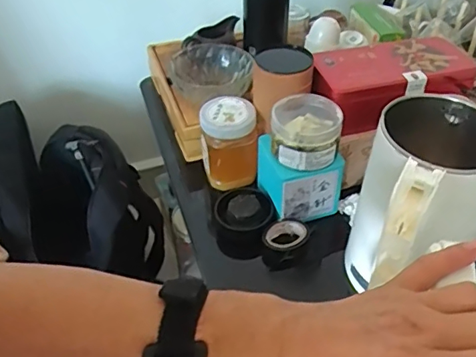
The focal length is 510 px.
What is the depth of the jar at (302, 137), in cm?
62.4
